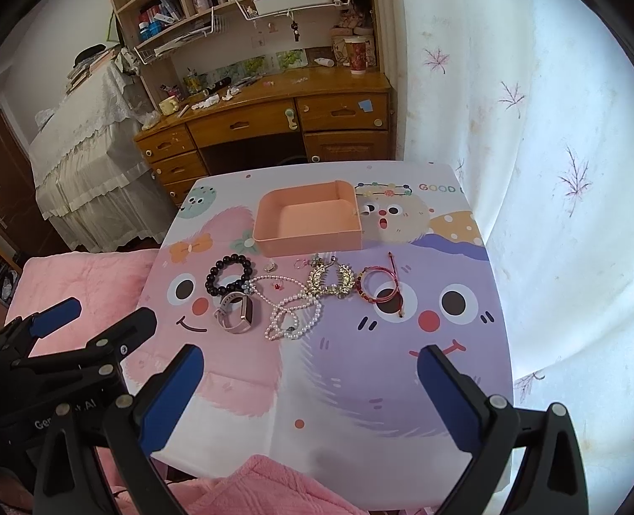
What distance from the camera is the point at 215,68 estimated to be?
43.04 inches

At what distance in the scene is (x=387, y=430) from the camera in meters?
0.256

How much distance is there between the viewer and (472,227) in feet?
1.368

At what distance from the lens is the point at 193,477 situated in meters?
0.237

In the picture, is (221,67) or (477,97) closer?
(477,97)

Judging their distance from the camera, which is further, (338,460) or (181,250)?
(181,250)

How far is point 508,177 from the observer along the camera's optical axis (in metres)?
0.299

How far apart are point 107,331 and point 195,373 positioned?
0.186 ft

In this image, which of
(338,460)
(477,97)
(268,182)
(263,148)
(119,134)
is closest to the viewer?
(338,460)

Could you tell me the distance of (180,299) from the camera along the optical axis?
41.7 centimetres

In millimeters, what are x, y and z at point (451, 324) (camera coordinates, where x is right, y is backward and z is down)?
(194, -324, 94)

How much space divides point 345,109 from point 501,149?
662mm

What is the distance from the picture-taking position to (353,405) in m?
0.284

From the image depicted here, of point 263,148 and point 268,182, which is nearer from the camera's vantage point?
point 268,182

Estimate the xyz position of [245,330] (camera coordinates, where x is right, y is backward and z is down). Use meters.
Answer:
(-0.107, -0.365, 0.110)

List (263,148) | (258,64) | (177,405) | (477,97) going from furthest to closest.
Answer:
(263,148), (258,64), (477,97), (177,405)

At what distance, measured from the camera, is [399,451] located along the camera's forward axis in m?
0.237

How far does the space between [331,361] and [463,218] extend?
0.355 m

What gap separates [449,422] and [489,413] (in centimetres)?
2.0

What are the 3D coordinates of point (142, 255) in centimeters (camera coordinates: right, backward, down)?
(-56.6, -69.6, -1.3)

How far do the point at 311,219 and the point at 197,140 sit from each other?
847 mm

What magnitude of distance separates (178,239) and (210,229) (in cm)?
8.3

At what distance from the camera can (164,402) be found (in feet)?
0.220
